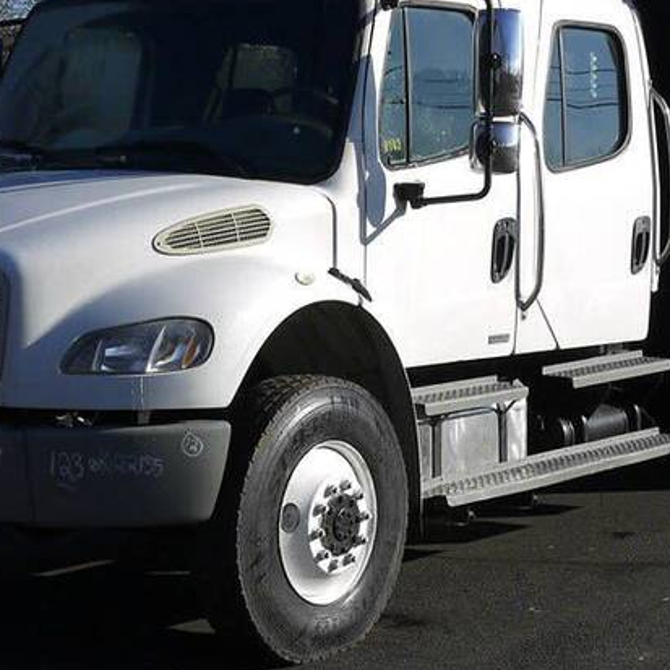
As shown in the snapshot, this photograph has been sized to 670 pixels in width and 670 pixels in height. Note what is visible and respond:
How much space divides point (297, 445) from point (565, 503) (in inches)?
142

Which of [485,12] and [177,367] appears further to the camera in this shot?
[485,12]

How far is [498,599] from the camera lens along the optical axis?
7444 mm

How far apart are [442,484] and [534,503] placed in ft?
8.12

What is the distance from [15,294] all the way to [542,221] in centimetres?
261

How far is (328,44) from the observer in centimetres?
692

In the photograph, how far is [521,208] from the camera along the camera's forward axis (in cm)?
758

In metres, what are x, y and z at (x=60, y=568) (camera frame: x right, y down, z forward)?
(-1.22, 1.04, 8.11)

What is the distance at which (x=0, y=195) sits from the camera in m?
6.67

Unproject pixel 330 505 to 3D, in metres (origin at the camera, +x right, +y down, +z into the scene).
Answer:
(-0.02, 0.61, 6.48)

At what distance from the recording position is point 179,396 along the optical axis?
19.6 ft

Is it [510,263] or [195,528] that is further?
[510,263]

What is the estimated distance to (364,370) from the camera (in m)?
7.05

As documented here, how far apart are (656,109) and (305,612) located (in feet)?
11.1

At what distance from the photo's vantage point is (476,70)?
23.6ft

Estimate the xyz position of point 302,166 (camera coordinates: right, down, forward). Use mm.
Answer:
(-122, -633, 6786)

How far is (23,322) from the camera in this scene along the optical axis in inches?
235

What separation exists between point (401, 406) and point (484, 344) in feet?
2.24

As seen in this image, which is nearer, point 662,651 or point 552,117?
point 662,651

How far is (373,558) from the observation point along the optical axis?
21.8ft

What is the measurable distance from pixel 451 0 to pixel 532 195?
94 cm
